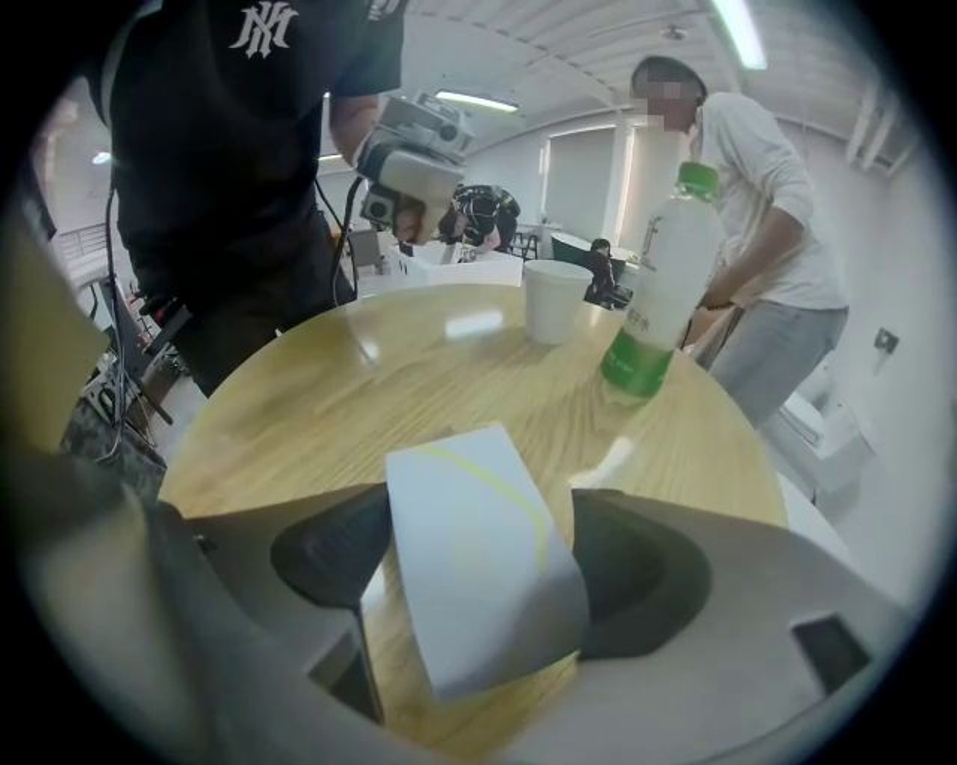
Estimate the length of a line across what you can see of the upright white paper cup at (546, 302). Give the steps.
Actual size ~ 6.1 cm
Edges: (525, 302), (582, 302)
Size in pixels = 582 - 525 = 57 px
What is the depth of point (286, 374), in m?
0.21
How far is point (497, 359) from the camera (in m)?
0.24
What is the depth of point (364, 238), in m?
2.85
